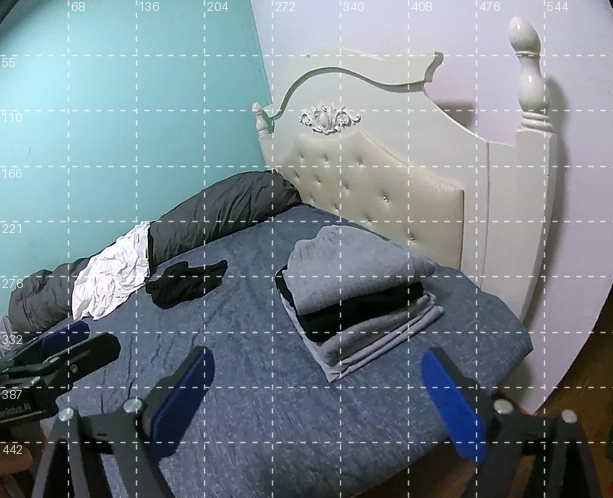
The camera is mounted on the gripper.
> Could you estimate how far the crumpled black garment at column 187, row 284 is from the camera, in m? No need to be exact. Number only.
0.85
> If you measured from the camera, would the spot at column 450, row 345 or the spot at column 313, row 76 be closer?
spot at column 450, row 345
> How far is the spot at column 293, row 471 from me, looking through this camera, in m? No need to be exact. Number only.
0.30
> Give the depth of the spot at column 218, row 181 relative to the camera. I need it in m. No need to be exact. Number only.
1.49
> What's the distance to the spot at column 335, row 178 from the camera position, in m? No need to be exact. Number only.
0.94
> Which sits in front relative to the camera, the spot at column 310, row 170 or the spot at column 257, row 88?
spot at column 310, row 170
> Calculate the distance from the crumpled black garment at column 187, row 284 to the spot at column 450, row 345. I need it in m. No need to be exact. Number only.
0.80
